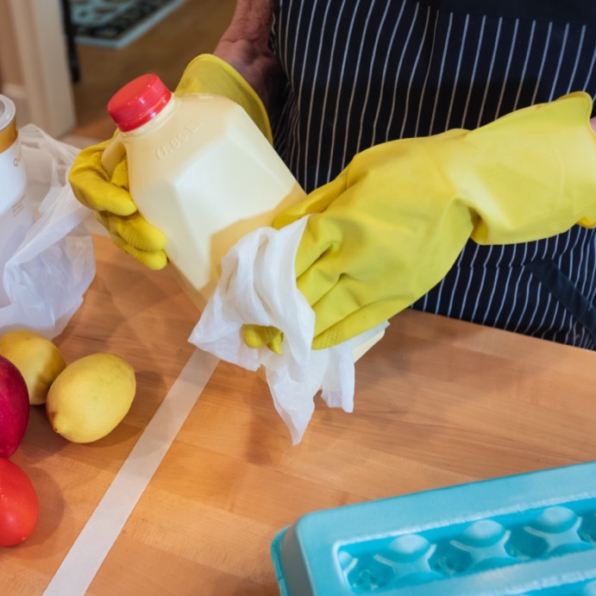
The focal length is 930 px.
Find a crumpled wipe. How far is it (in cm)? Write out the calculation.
Position in the image: (284, 310)
Opposite edges: (235, 247), (329, 405)
Size in the image = sqrt((329 - 235)^2 + (405 - 247)^2) = 184 px
True size: about 12.6 cm
Distance from the camera = focal length * true size / size in the image = 930 * 12.6 / 184 = 63.7 cm
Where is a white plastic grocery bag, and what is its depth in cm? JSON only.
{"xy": [33, 263], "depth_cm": 75.9}
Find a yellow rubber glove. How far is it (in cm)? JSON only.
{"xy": [442, 210], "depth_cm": 60.6}
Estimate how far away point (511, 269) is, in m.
0.83
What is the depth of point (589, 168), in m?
0.61
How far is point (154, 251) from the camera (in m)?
0.65
